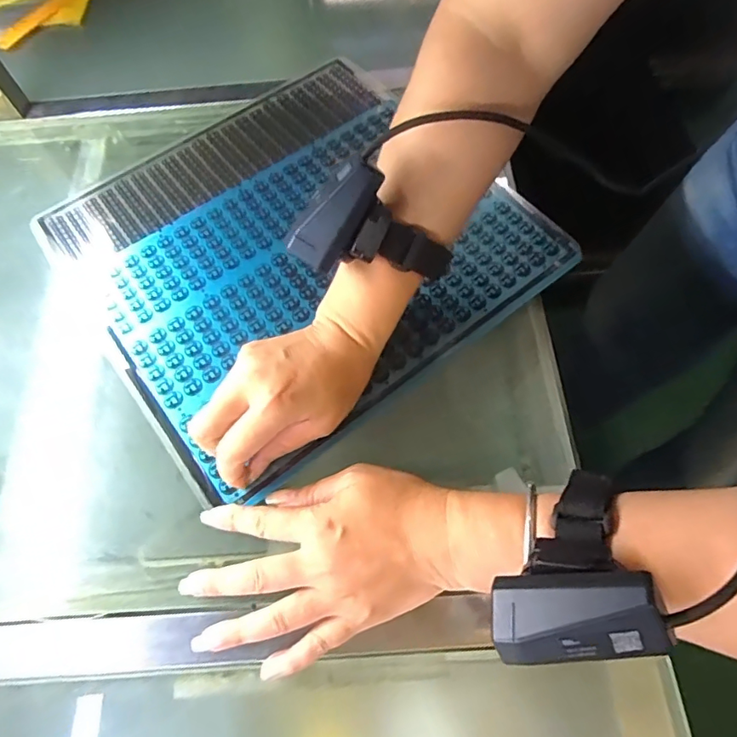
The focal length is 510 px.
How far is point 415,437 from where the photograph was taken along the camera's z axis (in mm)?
367

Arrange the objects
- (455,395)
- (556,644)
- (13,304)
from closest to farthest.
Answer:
(556,644) → (455,395) → (13,304)

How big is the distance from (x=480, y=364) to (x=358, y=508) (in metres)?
0.15

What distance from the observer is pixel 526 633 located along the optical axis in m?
0.22

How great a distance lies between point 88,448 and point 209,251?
0.19m

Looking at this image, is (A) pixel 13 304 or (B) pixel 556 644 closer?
(B) pixel 556 644

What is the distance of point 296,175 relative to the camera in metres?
0.47

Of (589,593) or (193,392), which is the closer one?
(589,593)

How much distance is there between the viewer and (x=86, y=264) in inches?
17.15

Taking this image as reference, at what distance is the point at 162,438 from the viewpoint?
37.0cm

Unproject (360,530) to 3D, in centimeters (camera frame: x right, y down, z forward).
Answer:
(-0.5, 9.5, 29.7)

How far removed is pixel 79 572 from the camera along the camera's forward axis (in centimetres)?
33.8

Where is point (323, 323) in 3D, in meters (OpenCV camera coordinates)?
(-0.031, -0.031, 0.347)

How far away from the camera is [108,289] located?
425 millimetres

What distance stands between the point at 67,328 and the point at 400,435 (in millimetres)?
281

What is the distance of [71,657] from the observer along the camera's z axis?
0.31 metres

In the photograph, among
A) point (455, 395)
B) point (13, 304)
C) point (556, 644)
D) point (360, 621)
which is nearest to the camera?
point (556, 644)

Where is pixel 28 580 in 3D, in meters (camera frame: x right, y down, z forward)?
(-0.225, 0.141, 0.336)

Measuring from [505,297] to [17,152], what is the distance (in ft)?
1.62

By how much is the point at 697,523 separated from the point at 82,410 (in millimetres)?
395

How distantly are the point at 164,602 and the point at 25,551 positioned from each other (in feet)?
0.34

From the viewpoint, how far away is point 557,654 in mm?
218

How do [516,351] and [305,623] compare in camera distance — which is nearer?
[305,623]
